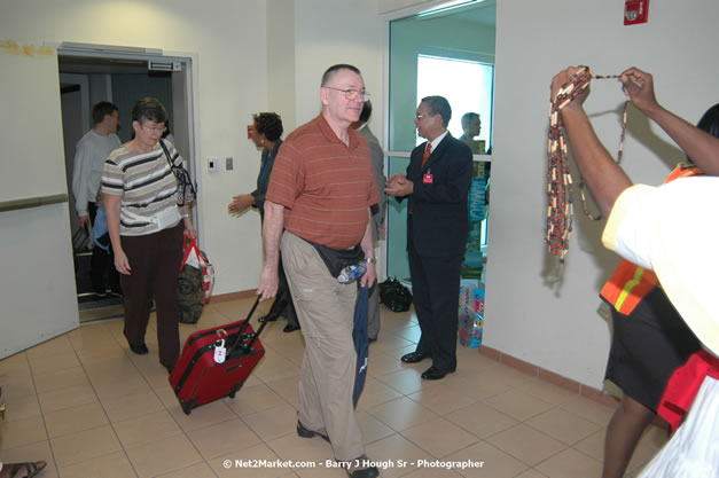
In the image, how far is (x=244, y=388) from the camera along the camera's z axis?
328 cm

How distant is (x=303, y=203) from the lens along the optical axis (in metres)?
2.33

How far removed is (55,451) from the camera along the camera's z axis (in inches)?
101

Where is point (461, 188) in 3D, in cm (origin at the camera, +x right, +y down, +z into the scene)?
(60, -30, 325)

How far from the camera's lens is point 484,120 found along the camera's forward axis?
173 inches

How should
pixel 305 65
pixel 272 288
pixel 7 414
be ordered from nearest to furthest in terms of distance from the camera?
1. pixel 272 288
2. pixel 7 414
3. pixel 305 65

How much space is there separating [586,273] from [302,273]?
1673 mm

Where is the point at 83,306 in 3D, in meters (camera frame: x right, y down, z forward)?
(-2.39, 0.59, 4.79)

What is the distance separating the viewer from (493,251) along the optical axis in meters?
3.61

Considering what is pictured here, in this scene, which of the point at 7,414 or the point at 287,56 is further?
the point at 287,56

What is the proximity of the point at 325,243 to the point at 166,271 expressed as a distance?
1.45 m

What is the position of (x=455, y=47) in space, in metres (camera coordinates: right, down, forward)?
(0.80, -1.59, 4.59)

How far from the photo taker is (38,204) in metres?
3.81

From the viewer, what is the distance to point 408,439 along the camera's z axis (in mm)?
2689

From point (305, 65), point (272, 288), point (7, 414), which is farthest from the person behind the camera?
point (305, 65)

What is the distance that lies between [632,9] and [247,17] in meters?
3.25

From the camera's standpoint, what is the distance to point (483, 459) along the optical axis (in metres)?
2.53

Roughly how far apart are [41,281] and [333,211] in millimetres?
2698

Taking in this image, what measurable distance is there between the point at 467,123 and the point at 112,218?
9.00 ft

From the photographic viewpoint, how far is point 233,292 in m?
5.11

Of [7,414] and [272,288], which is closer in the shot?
[272,288]

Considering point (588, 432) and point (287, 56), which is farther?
point (287, 56)

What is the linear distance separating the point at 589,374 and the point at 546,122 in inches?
57.1
